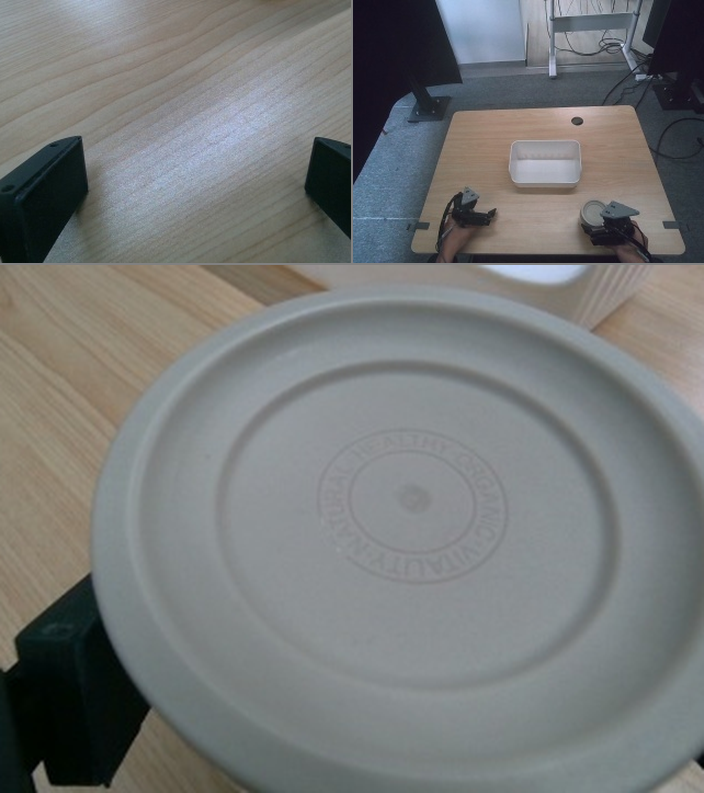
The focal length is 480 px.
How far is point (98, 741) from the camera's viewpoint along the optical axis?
0.067 meters

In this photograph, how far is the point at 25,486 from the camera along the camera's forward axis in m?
0.172

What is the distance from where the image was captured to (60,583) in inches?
5.93

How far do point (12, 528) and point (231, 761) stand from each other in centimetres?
15.2

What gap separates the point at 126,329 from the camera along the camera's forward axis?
0.729 ft

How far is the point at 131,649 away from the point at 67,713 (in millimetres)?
16

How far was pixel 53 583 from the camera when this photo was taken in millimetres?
151

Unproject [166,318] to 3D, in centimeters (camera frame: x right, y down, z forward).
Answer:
(-8.9, -10.1, 22.7)

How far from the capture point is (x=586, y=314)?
0.183 m

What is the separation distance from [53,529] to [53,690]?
0.118 metres

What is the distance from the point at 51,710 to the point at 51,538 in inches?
4.52

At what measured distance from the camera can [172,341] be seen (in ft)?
0.714

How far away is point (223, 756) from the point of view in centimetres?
5.4

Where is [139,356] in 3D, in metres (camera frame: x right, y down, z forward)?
(-0.095, -0.077, 0.212)

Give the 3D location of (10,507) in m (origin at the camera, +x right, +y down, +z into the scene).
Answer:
(-0.121, -0.007, 0.166)

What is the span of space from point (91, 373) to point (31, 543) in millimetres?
86

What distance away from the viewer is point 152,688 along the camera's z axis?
0.057 m

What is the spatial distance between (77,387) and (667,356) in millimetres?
259
